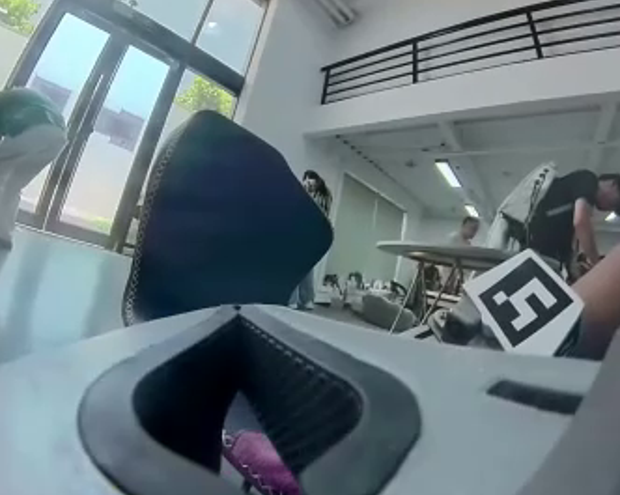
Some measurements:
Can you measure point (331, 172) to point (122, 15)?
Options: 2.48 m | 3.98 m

3.98 m

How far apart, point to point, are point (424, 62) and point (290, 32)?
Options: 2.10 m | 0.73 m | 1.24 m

2.10 m

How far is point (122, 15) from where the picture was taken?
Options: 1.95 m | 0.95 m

1.95 m

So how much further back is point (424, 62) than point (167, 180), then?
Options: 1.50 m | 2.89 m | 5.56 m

2.89 m

